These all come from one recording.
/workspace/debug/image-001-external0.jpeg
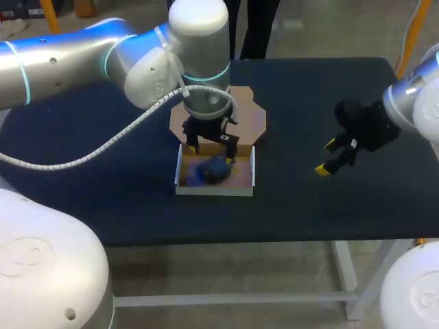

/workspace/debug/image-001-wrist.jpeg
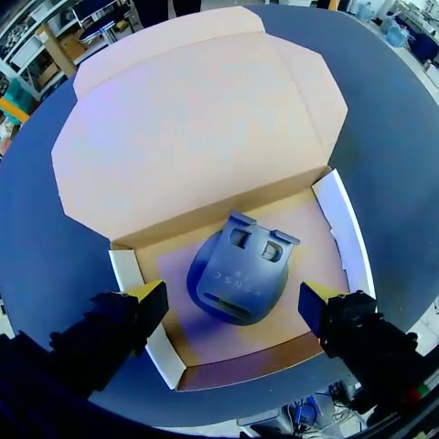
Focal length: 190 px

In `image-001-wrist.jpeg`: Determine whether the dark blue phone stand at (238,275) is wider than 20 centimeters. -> no
